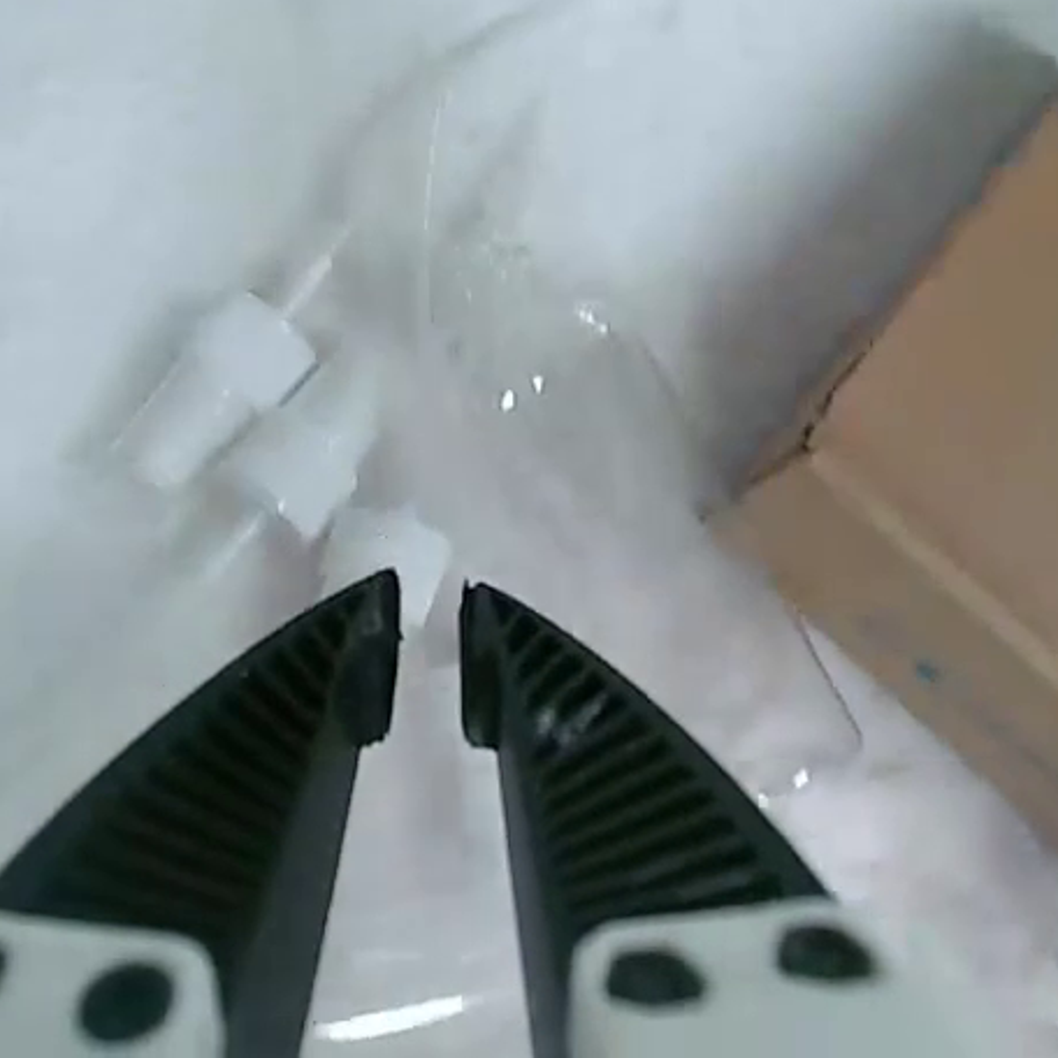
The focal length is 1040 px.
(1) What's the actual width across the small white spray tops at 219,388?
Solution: 2.2 centimeters
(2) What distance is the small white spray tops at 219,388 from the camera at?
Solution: 23.4 centimeters
